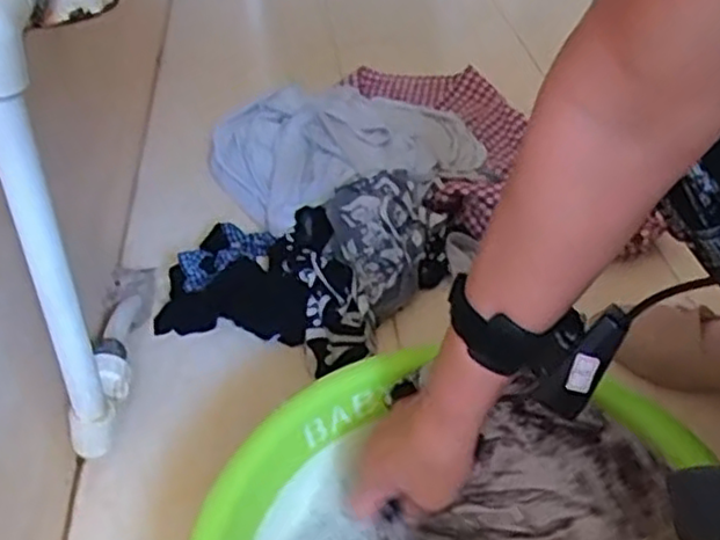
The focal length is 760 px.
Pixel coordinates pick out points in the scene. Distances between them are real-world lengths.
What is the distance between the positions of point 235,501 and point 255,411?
0.218 m

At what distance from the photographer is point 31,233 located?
482 mm

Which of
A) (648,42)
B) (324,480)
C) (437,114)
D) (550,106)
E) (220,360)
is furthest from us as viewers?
(437,114)

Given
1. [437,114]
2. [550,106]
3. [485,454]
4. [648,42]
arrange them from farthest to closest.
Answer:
[437,114], [485,454], [550,106], [648,42]

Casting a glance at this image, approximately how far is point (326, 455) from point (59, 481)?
231mm

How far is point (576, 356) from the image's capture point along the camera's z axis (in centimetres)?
44.2

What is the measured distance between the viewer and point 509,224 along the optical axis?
1.324 feet

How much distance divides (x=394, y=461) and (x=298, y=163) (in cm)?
54.6

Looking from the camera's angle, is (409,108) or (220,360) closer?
(220,360)

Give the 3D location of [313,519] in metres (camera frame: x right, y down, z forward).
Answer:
(-0.034, 0.184, 0.560)

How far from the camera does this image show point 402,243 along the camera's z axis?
0.788 m

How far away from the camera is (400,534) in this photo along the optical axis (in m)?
0.539

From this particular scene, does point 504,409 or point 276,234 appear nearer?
point 504,409

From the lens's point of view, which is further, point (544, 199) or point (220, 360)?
point (220, 360)

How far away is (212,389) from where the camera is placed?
0.731m

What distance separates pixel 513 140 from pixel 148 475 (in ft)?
2.050

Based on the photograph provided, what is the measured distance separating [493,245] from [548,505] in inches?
6.82

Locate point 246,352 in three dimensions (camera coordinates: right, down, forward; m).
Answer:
(-0.113, 0.082, 0.756)

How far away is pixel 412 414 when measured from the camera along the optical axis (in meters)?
0.499

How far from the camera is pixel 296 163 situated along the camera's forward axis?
96.2cm

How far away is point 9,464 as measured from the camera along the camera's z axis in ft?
1.811

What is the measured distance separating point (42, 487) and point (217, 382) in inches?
7.54

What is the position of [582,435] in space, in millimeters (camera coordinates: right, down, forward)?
(142, 105, 485)
